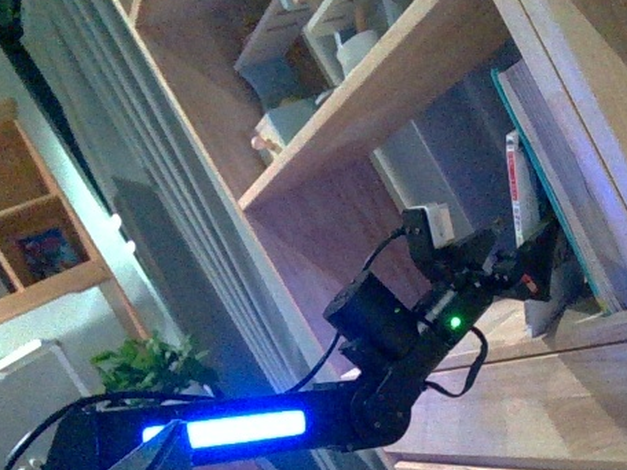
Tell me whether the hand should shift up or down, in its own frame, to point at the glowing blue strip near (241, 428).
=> down
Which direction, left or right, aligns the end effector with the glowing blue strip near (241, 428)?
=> left
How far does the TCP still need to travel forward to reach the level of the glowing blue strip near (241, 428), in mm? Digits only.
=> 233
